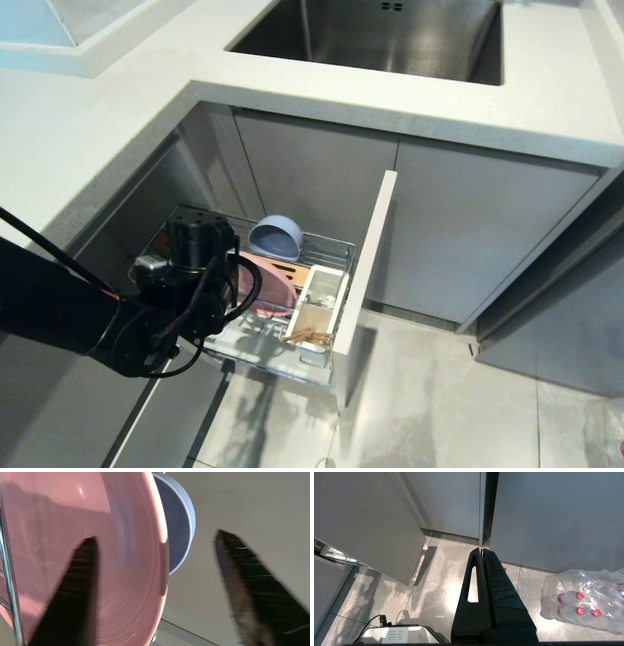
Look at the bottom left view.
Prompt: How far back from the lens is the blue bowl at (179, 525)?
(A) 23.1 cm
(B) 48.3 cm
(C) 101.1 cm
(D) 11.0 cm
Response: (A)

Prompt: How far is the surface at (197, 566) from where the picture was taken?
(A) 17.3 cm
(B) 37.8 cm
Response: (B)

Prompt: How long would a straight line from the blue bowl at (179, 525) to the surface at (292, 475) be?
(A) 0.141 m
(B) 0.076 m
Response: (A)

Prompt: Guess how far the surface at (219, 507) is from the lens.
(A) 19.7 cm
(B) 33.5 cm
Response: (B)

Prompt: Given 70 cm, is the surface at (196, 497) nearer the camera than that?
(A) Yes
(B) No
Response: (A)

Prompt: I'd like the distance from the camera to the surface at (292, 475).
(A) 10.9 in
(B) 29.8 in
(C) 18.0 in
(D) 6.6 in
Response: (A)

